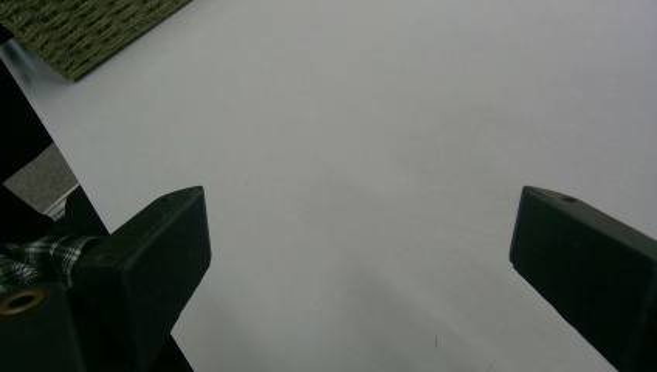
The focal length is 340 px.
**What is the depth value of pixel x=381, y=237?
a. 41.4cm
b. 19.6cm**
b.

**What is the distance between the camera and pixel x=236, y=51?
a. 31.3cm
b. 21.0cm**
a.

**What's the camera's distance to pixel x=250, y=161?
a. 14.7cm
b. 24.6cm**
b.

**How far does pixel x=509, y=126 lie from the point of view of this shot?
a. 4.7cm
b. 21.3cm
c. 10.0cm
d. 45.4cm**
b.

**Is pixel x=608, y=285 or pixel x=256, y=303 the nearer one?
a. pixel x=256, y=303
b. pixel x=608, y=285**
b.

